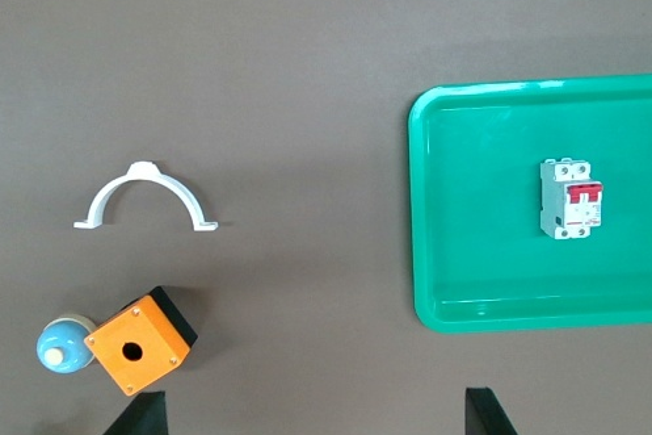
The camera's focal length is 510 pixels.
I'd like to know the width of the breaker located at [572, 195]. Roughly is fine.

6 cm

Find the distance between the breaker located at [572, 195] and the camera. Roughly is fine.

48 cm

